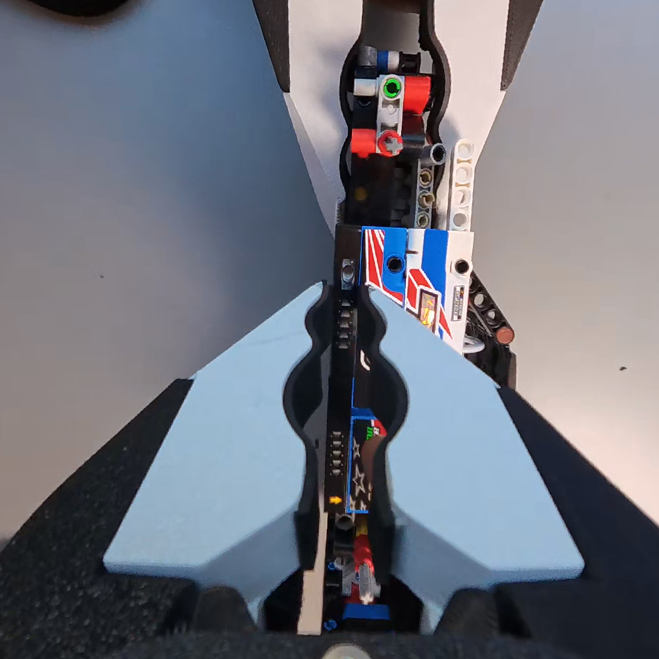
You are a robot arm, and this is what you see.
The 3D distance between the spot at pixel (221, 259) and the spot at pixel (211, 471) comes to 22 centimetres.
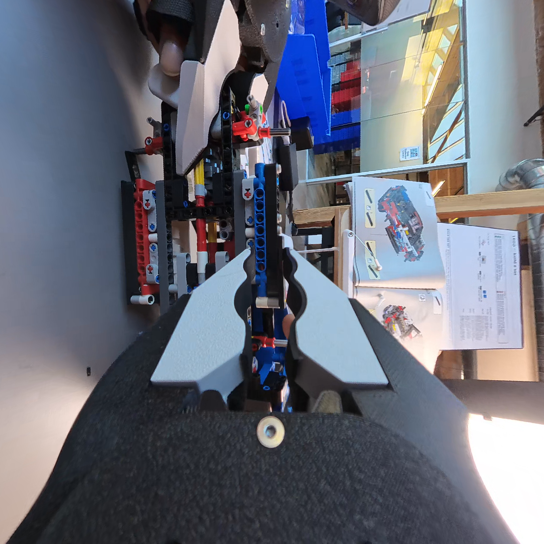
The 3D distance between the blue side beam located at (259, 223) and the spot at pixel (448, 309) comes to 55 centimetres.
